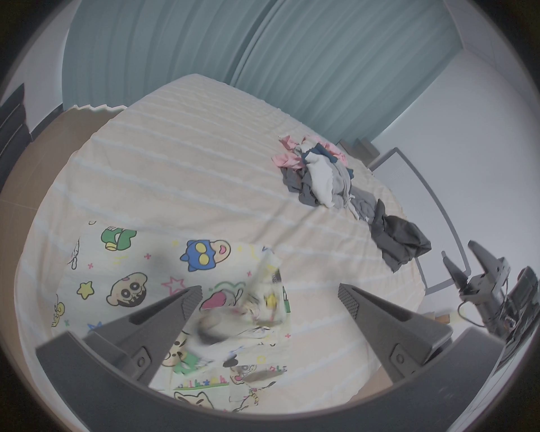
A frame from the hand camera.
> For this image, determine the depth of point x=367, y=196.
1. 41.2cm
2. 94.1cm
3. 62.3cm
3
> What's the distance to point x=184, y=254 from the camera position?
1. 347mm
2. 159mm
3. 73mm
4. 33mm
2
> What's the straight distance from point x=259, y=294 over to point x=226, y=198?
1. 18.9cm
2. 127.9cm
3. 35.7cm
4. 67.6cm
1
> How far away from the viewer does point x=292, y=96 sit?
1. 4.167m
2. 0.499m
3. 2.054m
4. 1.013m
4
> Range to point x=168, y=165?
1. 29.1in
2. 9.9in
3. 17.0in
2
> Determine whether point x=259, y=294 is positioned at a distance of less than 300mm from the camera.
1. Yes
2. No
1
